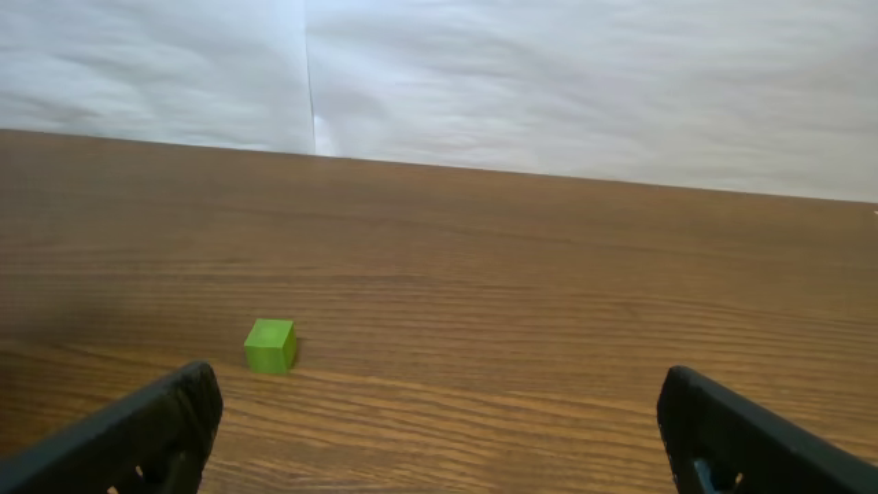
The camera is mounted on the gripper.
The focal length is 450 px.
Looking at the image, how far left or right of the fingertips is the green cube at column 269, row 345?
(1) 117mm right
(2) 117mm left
(2) 117mm left
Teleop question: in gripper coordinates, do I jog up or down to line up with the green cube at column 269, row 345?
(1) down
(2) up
(1) down
